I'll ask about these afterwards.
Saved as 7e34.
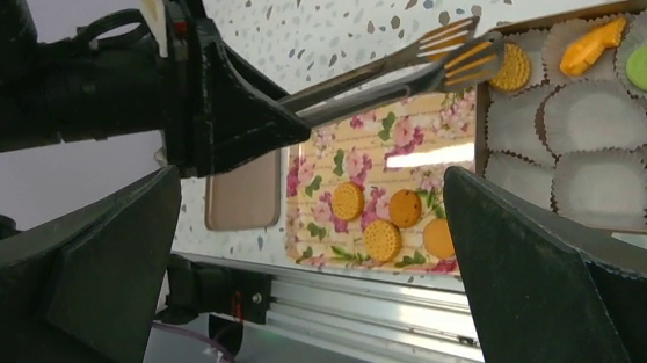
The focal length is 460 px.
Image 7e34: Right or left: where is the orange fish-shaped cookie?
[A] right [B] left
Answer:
A
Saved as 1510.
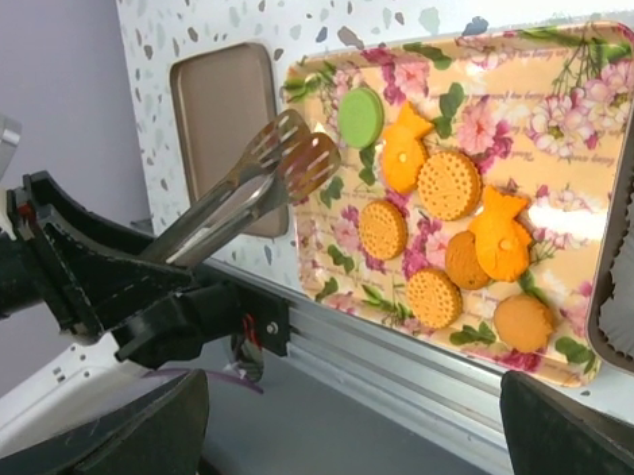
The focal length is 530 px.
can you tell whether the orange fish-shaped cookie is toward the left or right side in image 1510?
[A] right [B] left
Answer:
A
